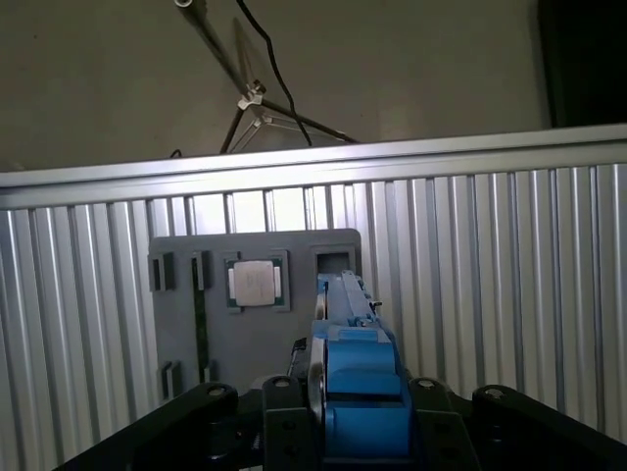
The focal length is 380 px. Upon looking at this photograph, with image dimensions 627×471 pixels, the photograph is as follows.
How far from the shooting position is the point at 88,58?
1166 millimetres

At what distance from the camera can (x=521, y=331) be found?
0.381 m

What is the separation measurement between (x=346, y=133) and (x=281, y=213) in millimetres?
828

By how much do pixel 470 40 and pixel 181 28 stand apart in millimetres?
873

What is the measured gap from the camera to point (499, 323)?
38.1cm

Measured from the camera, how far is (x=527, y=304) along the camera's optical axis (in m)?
0.380

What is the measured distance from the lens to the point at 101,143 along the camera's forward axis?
3.844ft

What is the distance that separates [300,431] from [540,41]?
1.401 m

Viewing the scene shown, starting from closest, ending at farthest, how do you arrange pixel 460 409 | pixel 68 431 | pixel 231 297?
pixel 460 409, pixel 231 297, pixel 68 431

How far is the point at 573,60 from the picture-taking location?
3.411 ft

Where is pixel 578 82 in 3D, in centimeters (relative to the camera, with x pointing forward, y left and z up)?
(104.2, -72.2, 42.4)

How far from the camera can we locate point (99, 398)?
0.390m

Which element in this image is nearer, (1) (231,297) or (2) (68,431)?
(1) (231,297)

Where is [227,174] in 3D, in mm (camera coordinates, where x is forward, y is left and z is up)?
(377, 86, 62)

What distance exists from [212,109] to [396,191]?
0.945 meters

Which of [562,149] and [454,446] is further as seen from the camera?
[562,149]

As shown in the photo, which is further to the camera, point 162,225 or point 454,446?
point 162,225

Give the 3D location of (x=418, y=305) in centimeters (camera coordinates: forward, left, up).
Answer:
(38.2, -10.3, -6.8)

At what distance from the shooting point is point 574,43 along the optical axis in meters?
1.038

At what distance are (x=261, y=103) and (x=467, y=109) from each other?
0.644 m

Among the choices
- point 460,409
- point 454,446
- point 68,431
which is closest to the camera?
point 454,446

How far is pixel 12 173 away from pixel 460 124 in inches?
43.07

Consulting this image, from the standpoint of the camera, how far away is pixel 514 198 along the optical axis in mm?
377
